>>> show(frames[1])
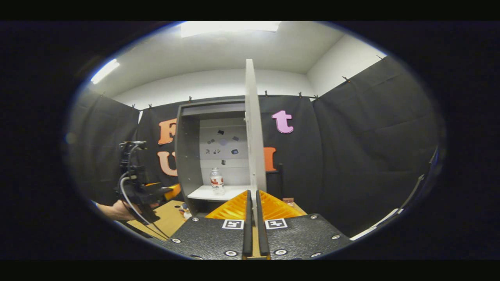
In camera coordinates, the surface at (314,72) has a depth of 160 cm.
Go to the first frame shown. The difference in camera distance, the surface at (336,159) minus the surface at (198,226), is 94 cm.
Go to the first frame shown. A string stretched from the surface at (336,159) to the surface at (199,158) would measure 123 cm.
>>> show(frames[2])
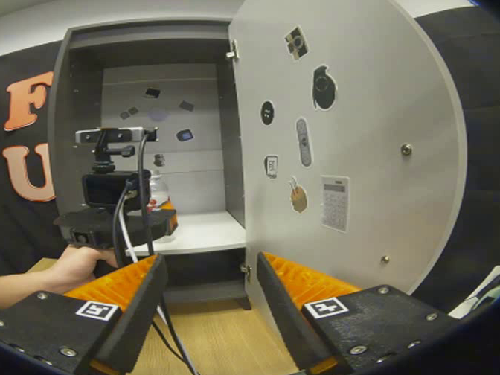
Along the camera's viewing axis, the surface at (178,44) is 47 cm out.
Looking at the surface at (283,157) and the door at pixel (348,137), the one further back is the surface at (283,157).
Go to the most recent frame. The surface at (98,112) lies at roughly 60 cm from the camera.
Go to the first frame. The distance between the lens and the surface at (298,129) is 116 cm.
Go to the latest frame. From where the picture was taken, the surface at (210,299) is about 63 cm away.
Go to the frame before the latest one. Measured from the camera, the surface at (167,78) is 160 cm away.
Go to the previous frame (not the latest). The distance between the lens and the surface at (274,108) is 120 cm.
